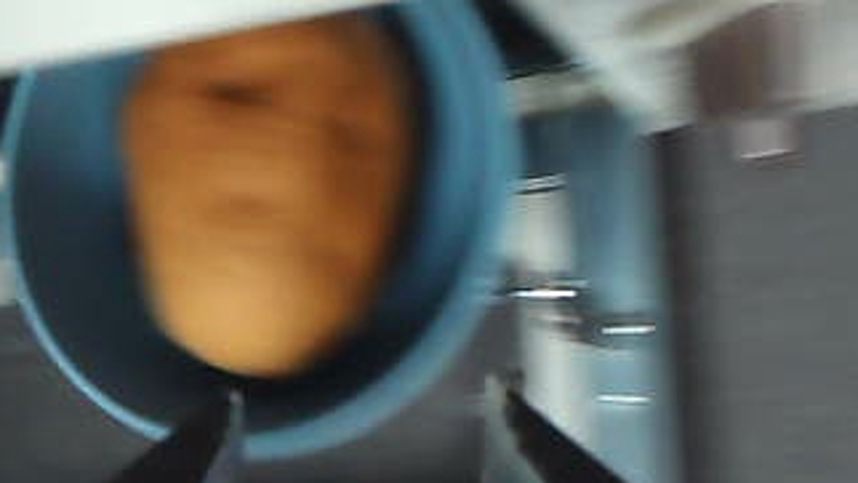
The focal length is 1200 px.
Does the hand's line of travel pass the smooth orange-brown oval potato at a distance of 11 mm or less?
nope
Along the direction of approach, how far does the smooth orange-brown oval potato lie ahead of the tips (millimeters)?
117
Please check if the fingers are aligned to the blue bowl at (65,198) within 50 mm.
nope
fingertips to the blue bowl, forward component along the approach axis only (millimeters)?
151
